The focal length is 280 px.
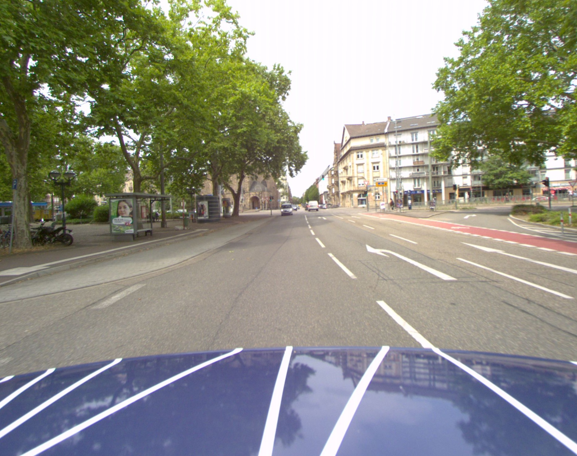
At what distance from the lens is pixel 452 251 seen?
899 cm

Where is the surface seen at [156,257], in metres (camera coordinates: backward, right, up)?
(-10.85, -4.95, -1.07)

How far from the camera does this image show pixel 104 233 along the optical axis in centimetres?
2135

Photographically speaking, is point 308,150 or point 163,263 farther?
point 308,150

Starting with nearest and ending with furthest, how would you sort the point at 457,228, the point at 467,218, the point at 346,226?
the point at 457,228 → the point at 346,226 → the point at 467,218

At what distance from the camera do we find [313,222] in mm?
24230

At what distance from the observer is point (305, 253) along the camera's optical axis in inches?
382

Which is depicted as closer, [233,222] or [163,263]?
[163,263]

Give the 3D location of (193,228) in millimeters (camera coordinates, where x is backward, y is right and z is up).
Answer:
(-23512, -7804, 26)

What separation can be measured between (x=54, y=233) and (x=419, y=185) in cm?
6972

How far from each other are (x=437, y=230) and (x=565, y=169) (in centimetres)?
6805

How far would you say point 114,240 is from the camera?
16582 mm

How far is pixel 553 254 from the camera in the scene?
26.9 feet

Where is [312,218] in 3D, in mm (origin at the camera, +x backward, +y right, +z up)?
(-30323, 2547, 1104)

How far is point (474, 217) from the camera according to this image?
22508 mm

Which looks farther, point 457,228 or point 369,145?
point 369,145

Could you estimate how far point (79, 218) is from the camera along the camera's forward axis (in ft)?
121

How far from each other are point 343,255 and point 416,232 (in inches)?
279

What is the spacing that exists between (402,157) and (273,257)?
6779 cm

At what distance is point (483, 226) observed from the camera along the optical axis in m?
16.2

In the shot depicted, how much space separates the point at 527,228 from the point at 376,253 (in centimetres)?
1078

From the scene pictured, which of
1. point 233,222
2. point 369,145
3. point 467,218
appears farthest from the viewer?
point 369,145

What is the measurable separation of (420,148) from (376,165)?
10760 mm
